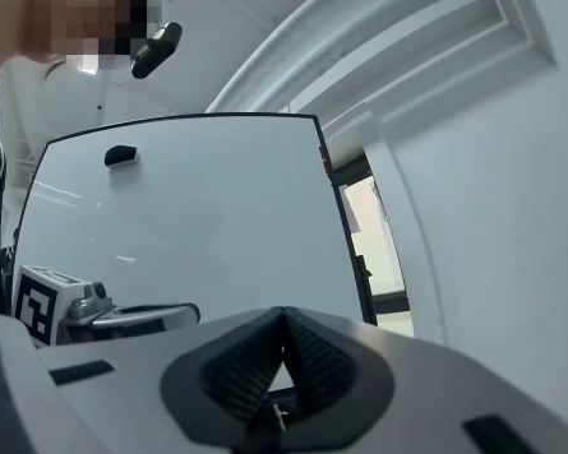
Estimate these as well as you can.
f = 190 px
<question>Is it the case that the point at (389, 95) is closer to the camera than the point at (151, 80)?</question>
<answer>Yes.</answer>
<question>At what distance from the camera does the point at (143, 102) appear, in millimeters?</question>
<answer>1901</answer>
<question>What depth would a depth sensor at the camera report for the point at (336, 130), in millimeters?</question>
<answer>971</answer>
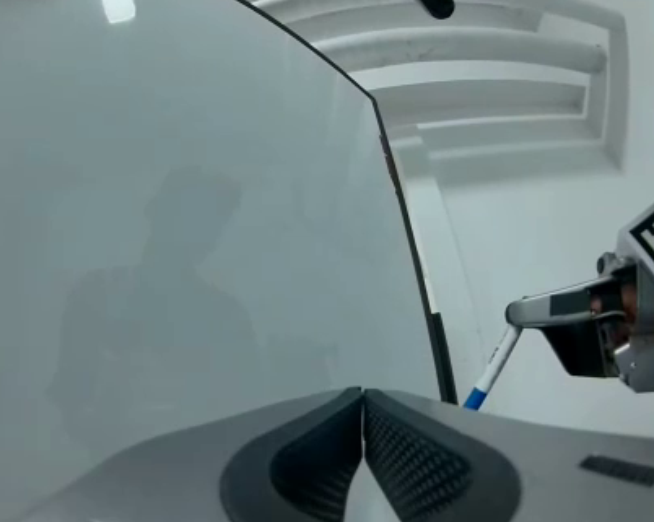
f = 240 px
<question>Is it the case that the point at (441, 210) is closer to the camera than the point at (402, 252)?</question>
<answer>No.</answer>
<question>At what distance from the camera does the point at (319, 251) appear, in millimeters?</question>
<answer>275</answer>
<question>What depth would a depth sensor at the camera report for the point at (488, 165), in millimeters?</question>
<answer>795</answer>
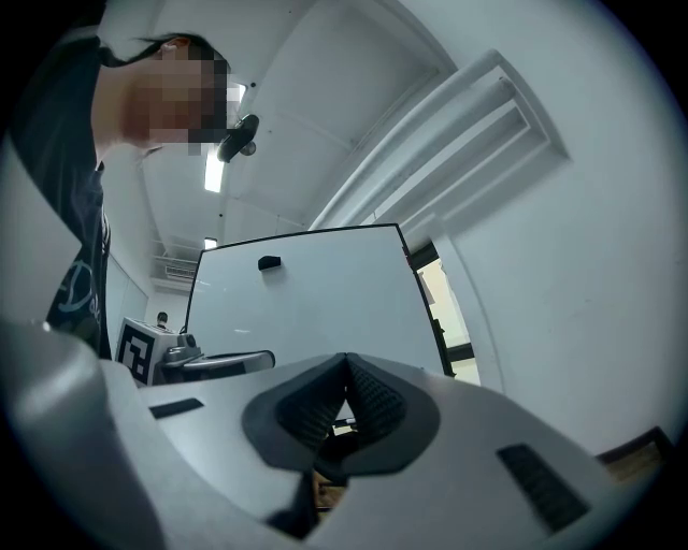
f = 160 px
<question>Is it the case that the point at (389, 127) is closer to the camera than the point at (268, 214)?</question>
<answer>Yes.</answer>
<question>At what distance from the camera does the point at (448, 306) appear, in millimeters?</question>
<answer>1167</answer>
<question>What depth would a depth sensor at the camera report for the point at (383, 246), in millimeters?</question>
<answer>854</answer>
